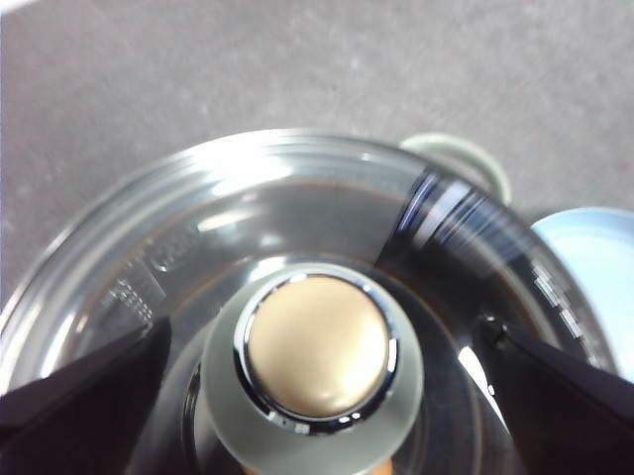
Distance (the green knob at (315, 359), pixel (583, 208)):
31.8 centimetres
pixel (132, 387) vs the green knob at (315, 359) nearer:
pixel (132, 387)
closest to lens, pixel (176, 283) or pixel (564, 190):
pixel (176, 283)
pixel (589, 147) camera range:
41.8 centimetres
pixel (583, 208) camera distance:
36.0 centimetres
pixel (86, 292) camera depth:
19.3 centimetres
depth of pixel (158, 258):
21.6 centimetres
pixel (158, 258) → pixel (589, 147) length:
39.3 centimetres
